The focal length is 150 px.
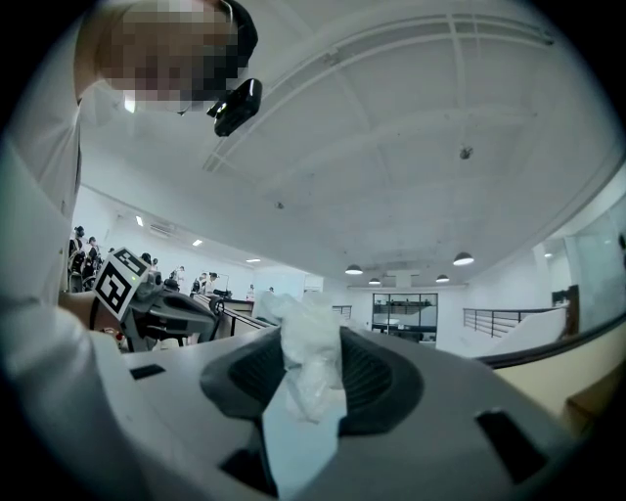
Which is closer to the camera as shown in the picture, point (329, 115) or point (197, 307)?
point (197, 307)

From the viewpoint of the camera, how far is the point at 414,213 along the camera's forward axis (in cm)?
322.9

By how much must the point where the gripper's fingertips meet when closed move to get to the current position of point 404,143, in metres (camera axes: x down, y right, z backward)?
(-1.787, 1.433, -1.695)

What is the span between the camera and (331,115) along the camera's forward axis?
5.377ft

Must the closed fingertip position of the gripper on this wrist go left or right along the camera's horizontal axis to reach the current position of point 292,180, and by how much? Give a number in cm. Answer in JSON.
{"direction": "left", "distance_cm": 44.8}

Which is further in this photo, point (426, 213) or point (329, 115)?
point (426, 213)

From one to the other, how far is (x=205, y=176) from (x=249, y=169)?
36.89 inches

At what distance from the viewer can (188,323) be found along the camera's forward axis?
17.8 cm

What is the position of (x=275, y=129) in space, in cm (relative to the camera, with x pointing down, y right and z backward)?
(-193.3, -61.5, -187.8)

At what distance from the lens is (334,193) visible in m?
3.132

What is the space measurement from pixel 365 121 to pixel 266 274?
7.033 m

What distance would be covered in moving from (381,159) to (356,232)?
2.458 m

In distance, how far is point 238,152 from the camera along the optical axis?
2.241 metres

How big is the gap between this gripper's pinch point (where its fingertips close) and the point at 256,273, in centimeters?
798.3

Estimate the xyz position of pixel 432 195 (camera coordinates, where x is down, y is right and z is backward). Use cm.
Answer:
(-125.3, 258.1, -258.5)

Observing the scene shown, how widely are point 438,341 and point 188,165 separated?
1024.5 cm

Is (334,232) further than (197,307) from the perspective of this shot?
Yes

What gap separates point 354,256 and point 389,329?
163.37 inches

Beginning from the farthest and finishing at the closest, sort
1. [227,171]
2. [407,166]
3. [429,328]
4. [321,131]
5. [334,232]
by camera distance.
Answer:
[429,328]
[334,232]
[227,171]
[407,166]
[321,131]

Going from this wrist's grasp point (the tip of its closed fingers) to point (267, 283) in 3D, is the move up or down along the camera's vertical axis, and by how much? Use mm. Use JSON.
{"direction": "down", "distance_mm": 1477}

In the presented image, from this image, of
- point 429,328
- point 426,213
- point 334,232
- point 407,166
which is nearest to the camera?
point 407,166

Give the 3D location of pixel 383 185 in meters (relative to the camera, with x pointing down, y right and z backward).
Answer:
(-1.378, 1.422, -2.703)

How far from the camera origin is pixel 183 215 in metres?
2.226

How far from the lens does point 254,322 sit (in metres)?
1.184

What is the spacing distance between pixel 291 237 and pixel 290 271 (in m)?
2.868

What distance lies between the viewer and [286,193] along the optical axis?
3.294 m

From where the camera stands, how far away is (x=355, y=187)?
288.7cm
